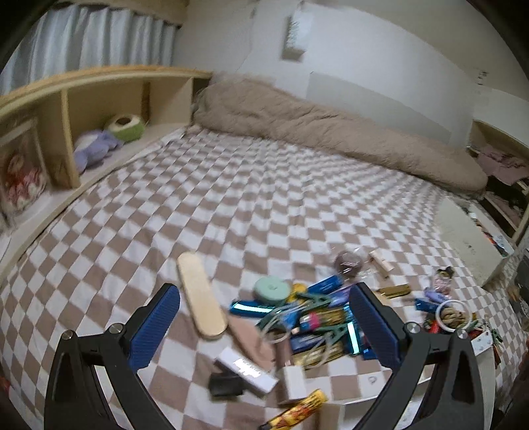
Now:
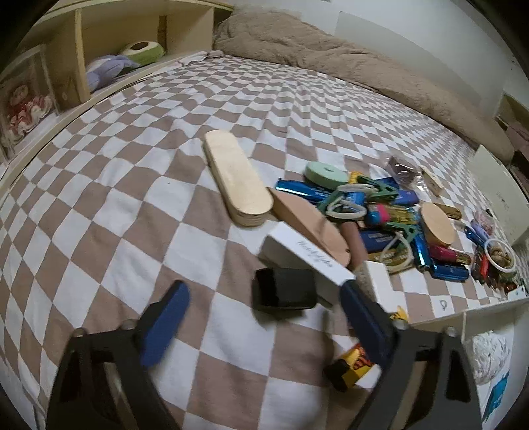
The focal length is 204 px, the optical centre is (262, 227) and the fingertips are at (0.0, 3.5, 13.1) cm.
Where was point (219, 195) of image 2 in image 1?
[190, 318]
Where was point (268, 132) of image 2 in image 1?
[229, 245]
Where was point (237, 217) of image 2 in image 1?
[202, 335]
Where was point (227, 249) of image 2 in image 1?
[197, 357]
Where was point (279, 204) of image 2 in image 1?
[231, 326]
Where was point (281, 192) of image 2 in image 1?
[233, 313]
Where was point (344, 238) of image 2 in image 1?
[274, 350]
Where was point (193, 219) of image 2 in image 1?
[174, 336]
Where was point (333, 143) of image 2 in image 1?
[287, 247]
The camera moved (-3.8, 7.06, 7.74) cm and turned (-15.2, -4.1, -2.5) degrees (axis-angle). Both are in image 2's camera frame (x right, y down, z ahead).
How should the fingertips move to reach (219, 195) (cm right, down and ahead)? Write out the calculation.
Same point in image 1: (190, 318)
Lens distortion: too large to triangulate
Depth by eye ≈ 16.4 cm
Right of the camera = (x - centre x) × depth / focal length = (219 - 262) × 16.4 / 204 = -3.5 cm
Down from the camera = (y - centre y) × depth / focal length = (195 - 227) × 16.4 / 204 = -2.6 cm
From the fingertips = (right, down, depth) - fingertips = (-3.5, -2.6, 16.4) - (0.0, 3.5, 13.1) = (-3.5, -6.1, 3.3) cm
Between the fingers? no
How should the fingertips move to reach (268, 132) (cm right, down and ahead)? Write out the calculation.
Same point in image 1: (229, 245)
Lens distortion: too large to triangulate
Depth by eye ≈ 26.1 cm
Right of the camera ≈ 0.8 cm
Down from the camera ≈ -13.2 cm
From the fingertips = (right, down, depth) - fingertips = (0.8, -13.2, 26.1) - (0.0, 3.5, 13.1) = (0.8, -16.7, 13.0) cm
Between the fingers? no
